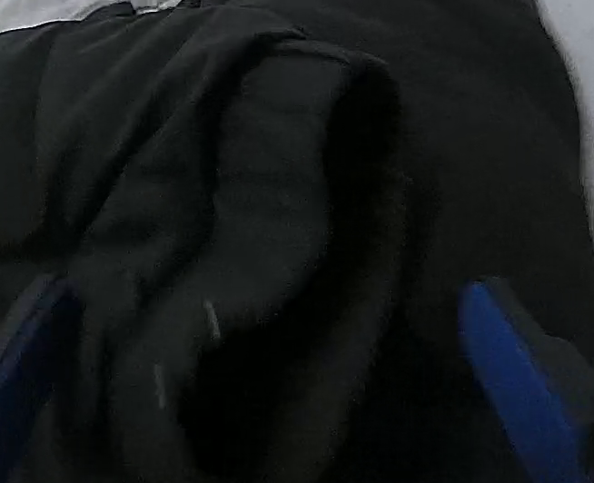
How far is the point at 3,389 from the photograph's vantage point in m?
0.077

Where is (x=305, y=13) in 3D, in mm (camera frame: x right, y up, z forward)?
(4, 79, 181)

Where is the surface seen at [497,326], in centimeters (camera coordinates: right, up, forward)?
(3.6, -1.6, 9.6)

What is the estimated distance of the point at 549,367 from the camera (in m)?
0.082

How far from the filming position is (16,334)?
8.8 cm

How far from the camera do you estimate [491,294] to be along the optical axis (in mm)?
101

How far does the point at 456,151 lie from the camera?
15.2cm

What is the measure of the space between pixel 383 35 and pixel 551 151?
0.221 ft

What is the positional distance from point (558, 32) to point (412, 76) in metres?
0.207

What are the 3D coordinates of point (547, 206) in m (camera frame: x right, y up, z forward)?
(0.075, 0.008, 0.155)

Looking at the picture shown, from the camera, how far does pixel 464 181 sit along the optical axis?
0.149 metres

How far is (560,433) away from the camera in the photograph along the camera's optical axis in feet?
0.238

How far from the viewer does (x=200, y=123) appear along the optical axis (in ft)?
0.417

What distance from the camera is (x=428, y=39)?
0.175 meters
